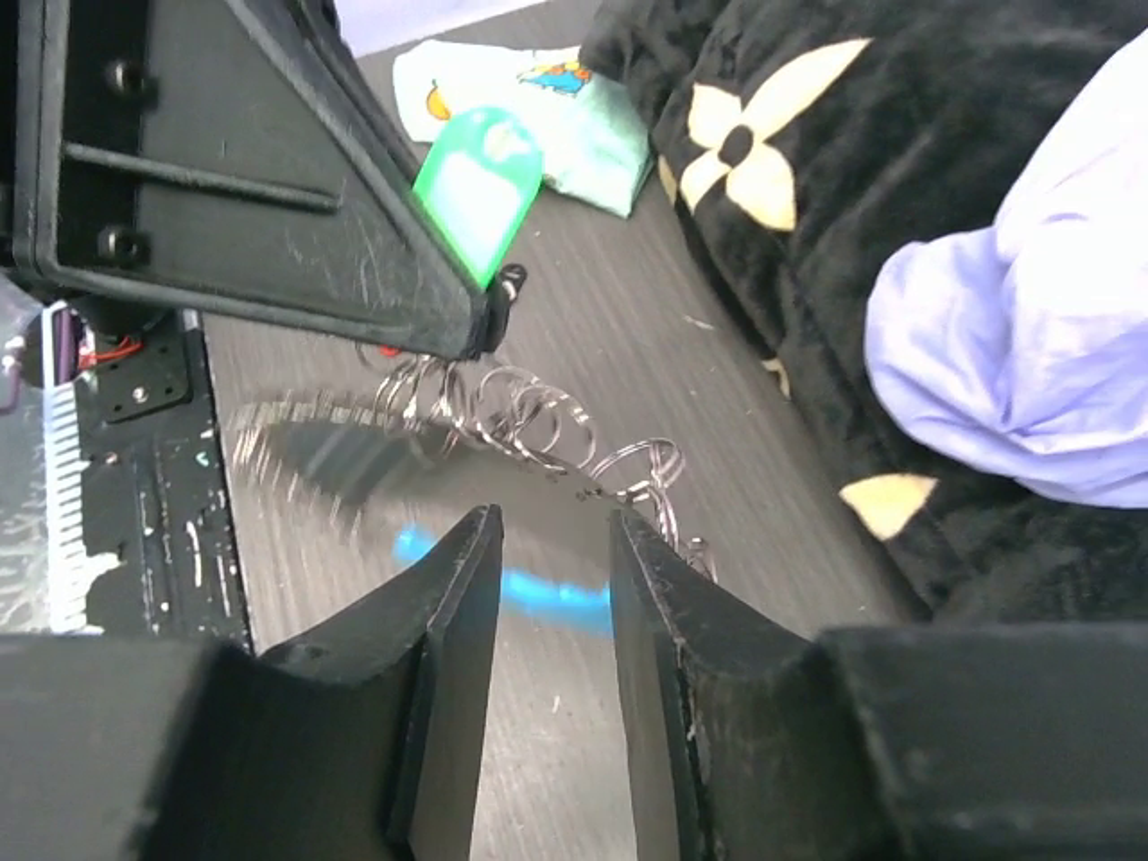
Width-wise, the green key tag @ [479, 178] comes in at 0.8 inches.
